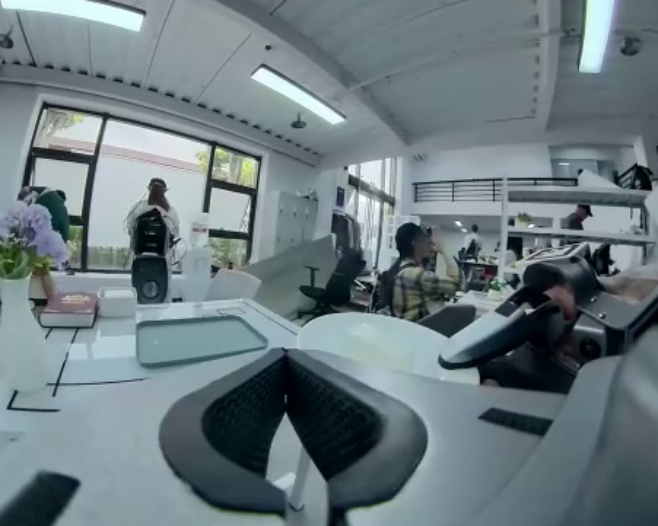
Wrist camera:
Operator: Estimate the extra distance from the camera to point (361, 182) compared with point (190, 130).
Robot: 3.57 m
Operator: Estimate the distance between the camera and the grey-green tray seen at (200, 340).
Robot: 0.53 m
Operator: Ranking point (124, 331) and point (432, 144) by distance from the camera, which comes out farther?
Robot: point (432, 144)
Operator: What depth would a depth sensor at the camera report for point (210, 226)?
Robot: 3.21 m
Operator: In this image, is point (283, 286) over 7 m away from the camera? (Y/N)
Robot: N
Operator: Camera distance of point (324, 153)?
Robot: 4.22 m
